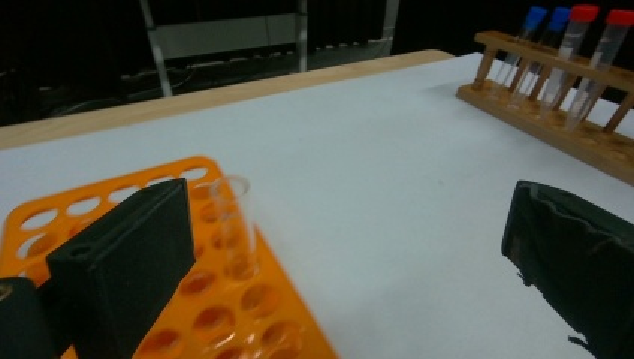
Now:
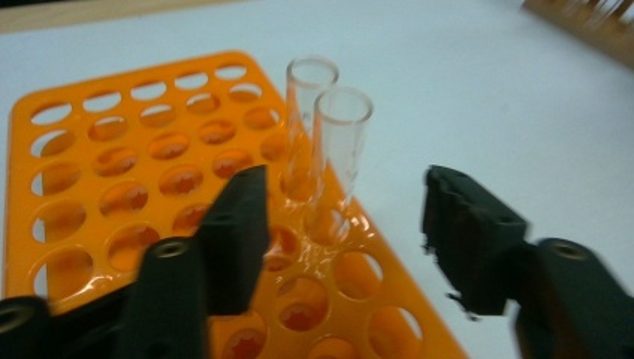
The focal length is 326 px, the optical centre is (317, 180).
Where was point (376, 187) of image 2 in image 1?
[324, 263]
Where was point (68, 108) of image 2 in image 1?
[54, 213]
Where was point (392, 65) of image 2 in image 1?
[343, 152]
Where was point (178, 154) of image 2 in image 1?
hidden
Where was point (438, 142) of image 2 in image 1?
[382, 218]
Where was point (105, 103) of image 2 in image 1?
[86, 208]
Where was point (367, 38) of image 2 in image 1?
[322, 131]
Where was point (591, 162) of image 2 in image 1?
hidden
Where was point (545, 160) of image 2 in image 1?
[476, 227]
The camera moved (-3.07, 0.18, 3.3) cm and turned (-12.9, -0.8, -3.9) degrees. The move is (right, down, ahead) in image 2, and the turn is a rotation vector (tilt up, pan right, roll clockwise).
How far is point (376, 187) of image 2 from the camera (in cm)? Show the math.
Same point in image 1: (324, 263)
Lens distortion: small
Without the rotation = (324, 263) rotated by (12.9, 0.8, 3.9) degrees = (325, 188)
Disparity in x = 325 − 376 = -51 px
Pixels from centre = 325 − 317 = 8 px
Depth = (focal length × move right − pixels from centre × move ahead) ÷ disparity = (326 × (-3.07) − 8 × 3.3) ÷ (-51) = (-1000.82 − 26.4) ÷ (-51) = -1027.22 ÷ (-51) = 20.1 cm
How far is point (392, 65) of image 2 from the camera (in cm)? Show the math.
Same point in image 1: (343, 152)
Lens distortion: small
Without the rotation = (343, 152) rotated by (12.9, 0.8, 3.9) degrees = (353, 77)
Disparity in x = 353 − 392 = -39 px
Pixels from centre = 353 − 317 = 36 px
Depth = (focal length × move right − pixels from centre × move ahead) ÷ disparity = (326 × (-3.07) − 36 × 3.3) ÷ (-39) = (-1000.82 − 118.8) ÷ (-39) = -1119.62 ÷ (-39) = 28.7 cm
